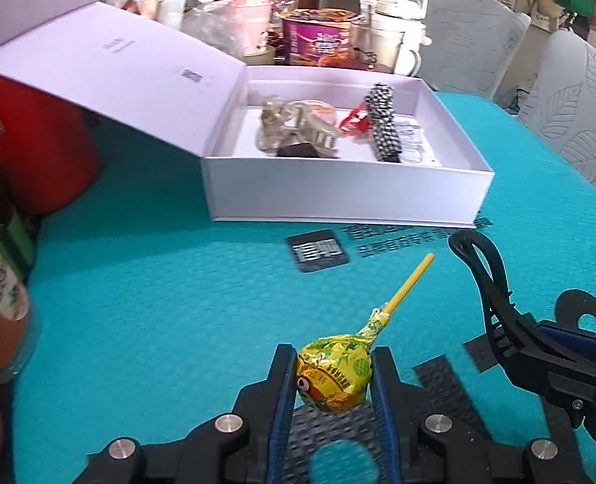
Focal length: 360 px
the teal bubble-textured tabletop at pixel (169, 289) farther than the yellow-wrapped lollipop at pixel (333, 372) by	11.9 cm
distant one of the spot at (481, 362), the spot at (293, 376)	the spot at (481, 362)
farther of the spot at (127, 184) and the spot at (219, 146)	the spot at (127, 184)
